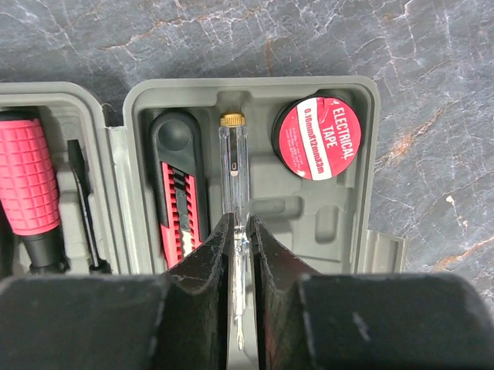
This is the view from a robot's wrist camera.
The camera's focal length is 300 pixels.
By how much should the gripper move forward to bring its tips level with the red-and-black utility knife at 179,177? about 1.5 cm
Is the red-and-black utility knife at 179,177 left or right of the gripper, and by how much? left: 3.0 cm
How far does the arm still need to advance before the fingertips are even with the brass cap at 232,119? about 3.4 cm
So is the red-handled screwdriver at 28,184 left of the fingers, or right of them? left
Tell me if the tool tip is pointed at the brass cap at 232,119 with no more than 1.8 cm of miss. no
